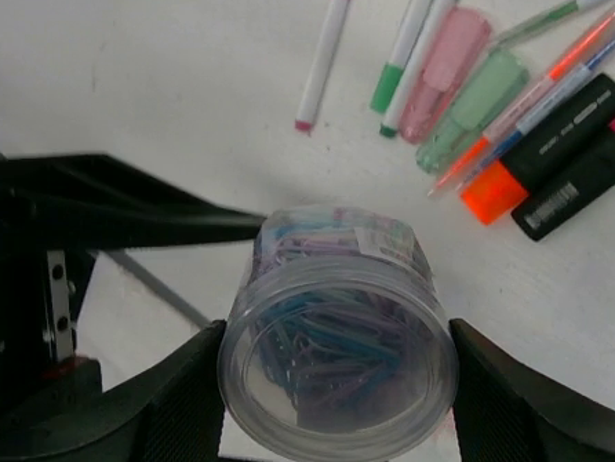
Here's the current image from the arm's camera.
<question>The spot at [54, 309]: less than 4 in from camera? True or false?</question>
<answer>false</answer>
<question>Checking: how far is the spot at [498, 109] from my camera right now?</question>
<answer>12.5 in</answer>
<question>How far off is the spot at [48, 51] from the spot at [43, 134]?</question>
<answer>2.9 in</answer>
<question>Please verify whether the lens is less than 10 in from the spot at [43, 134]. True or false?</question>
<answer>false</answer>
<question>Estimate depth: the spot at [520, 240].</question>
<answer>12.8 in</answer>
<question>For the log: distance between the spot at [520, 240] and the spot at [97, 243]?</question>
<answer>10.0 in</answer>
